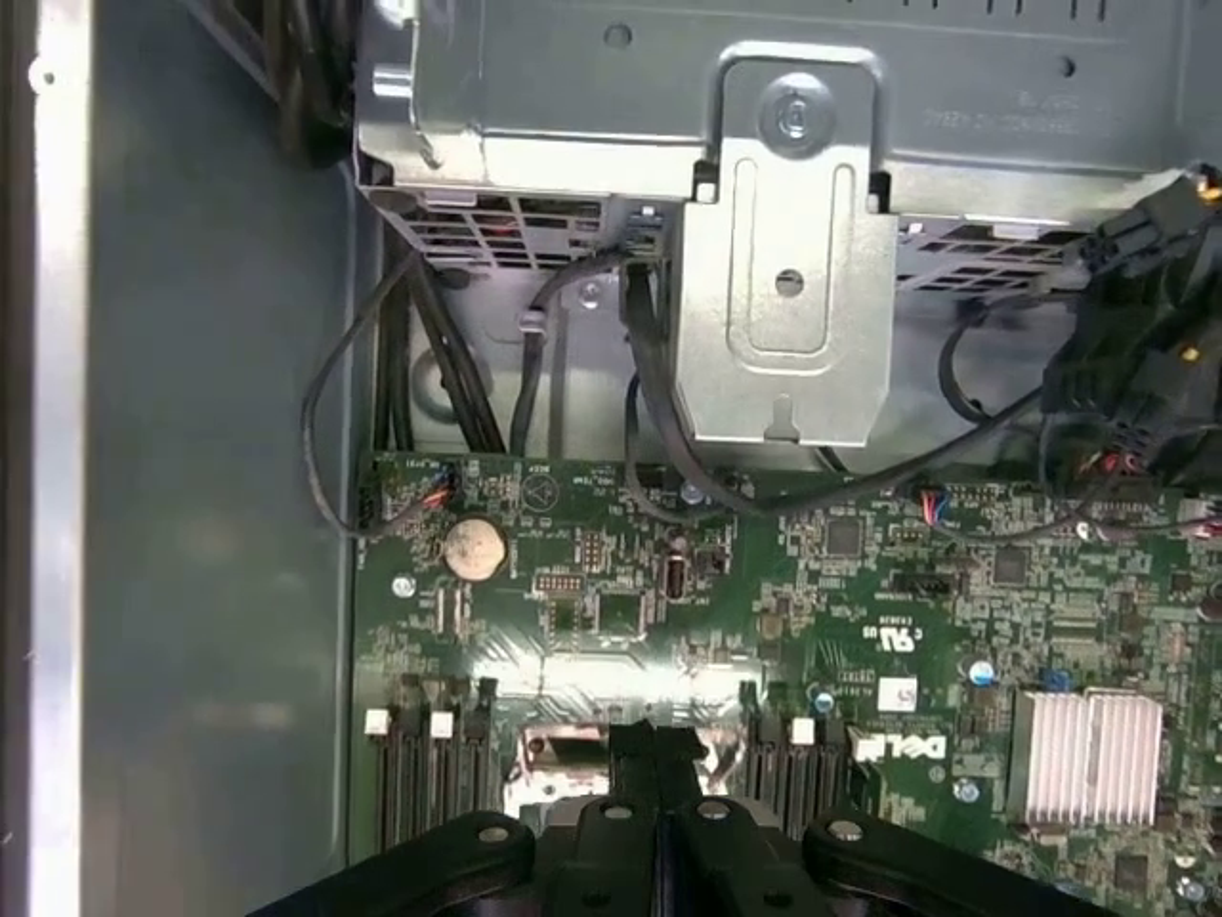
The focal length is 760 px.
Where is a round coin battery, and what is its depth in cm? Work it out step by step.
Location: (476, 549)
Edge pixels: (451, 572), (496, 527)
Size in pixels = sqrt((496 - 451)^2 + (572 - 527)^2) = 64 px
Actual size ≈ 2.1 cm
Distance from the camera = focal length * actual size / size in pixels = 760 * 2.1 / 64 = 24.9 cm
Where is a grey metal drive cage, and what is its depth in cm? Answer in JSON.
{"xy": [783, 289], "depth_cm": 17.4}
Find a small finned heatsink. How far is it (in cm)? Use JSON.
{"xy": [1089, 746], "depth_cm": 25.4}
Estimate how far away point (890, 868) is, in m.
0.095
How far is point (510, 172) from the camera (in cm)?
17.0
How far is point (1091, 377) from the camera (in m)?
0.193
